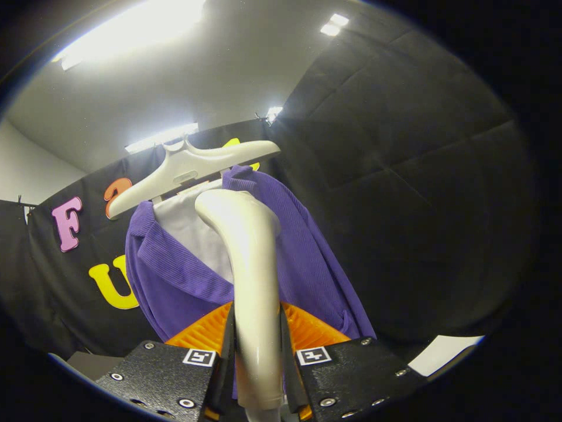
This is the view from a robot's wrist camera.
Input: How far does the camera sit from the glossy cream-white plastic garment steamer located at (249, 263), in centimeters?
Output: 12.0
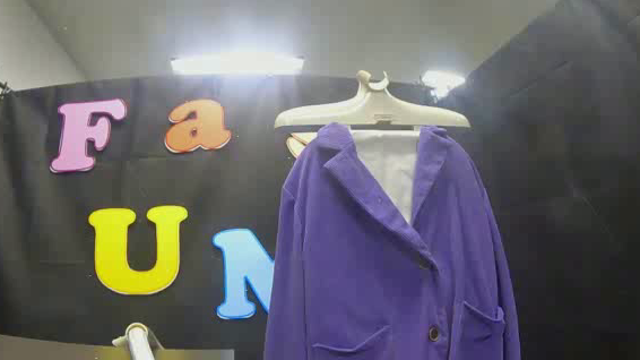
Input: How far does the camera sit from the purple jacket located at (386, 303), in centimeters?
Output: 52.1
